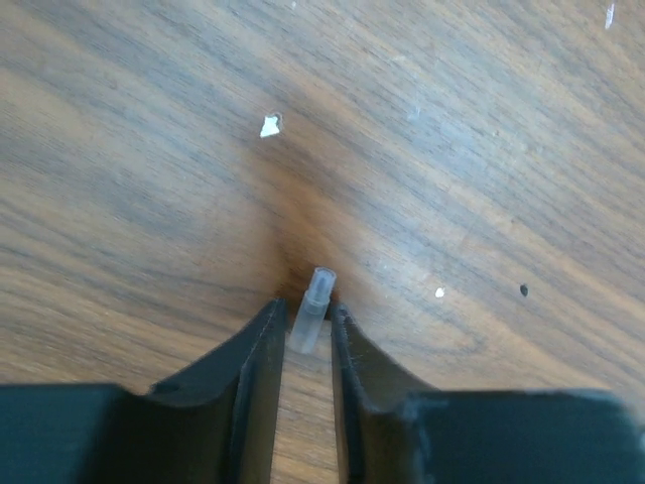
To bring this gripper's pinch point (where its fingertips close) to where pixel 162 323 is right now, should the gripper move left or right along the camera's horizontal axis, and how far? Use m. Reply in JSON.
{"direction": "left", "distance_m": 0.056}

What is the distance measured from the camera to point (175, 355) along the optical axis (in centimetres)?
15.7

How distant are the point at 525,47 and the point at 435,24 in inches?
1.17

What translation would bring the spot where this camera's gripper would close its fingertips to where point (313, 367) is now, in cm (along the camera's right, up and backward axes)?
(0.2, -2.6, -1.4)

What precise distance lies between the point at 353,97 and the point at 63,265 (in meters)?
0.12

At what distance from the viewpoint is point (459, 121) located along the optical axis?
0.13 metres

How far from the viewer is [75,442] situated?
0.03m

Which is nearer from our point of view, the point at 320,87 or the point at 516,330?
the point at 320,87

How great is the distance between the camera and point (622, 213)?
143mm

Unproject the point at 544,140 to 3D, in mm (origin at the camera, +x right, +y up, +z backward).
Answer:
(73, 35, -132)

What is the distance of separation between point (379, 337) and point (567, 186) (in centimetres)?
8.9

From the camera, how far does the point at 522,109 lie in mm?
128

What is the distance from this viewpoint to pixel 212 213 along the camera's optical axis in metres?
0.14

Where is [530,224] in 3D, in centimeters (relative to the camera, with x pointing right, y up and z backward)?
(7.4, 0.8, -14.3)

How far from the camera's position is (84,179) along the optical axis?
0.13 meters

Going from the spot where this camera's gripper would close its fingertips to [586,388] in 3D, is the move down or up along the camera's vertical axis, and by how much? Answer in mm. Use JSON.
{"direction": "down", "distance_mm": 40}

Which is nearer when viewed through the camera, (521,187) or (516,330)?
(521,187)

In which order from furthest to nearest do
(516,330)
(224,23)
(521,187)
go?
(516,330), (521,187), (224,23)

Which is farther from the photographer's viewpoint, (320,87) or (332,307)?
(332,307)

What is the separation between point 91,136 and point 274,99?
0.197 ft

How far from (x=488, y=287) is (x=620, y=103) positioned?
0.08 meters

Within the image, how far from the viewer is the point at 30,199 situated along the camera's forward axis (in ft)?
0.43

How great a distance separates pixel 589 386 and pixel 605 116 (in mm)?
117

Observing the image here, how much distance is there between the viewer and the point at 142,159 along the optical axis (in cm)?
12.8

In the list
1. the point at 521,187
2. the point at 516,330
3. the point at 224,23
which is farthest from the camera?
the point at 516,330

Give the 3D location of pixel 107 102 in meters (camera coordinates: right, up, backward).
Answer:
(-0.069, 0.044, -0.121)

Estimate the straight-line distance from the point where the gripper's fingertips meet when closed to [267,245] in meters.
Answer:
0.03
